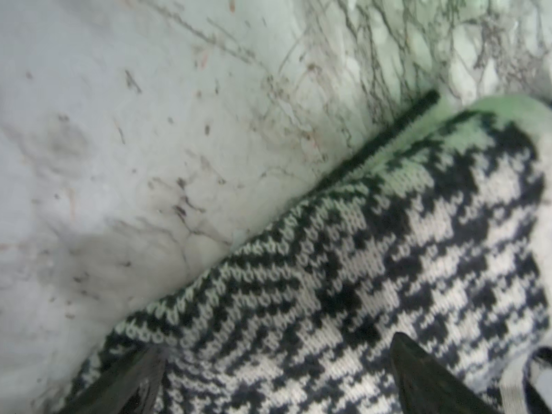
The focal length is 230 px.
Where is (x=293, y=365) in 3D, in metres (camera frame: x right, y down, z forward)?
(0.007, 0.062, 0.096)

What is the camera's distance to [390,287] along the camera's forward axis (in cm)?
9.9

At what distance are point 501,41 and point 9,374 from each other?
0.284 metres

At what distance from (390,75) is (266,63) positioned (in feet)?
0.217

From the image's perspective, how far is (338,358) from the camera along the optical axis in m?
0.100

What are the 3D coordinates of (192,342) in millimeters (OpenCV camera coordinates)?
(-30, 46, 83)

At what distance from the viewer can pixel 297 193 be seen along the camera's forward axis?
0.356ft

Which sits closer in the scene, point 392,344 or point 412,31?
point 392,344

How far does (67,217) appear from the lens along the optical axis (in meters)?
0.074

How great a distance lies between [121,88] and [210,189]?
0.135ft

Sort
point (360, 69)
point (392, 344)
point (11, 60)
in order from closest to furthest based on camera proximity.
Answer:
point (11, 60) → point (392, 344) → point (360, 69)

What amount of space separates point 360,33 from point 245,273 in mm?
109

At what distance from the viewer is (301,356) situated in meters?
0.096

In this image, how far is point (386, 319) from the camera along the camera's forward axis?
10.1 cm

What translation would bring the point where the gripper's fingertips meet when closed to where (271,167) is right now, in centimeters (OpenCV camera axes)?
(0.0, -6.8, 0.6)

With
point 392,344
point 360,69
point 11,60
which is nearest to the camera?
point 11,60

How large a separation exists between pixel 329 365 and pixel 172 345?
0.215ft

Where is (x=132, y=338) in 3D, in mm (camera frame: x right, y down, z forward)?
(-50, 42, 78)

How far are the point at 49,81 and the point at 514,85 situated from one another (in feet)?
0.837

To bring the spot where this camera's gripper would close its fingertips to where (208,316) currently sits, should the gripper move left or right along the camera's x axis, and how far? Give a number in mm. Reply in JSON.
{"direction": "left", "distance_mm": 23}

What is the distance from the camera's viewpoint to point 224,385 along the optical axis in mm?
93

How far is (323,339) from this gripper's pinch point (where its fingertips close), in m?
0.021

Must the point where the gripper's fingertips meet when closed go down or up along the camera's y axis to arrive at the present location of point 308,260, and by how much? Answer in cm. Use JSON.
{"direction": "up", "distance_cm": 3.2}

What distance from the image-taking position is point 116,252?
0.268ft

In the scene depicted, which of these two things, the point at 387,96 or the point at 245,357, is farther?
the point at 387,96

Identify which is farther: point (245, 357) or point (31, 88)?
point (245, 357)

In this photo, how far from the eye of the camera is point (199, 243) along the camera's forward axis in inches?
3.70
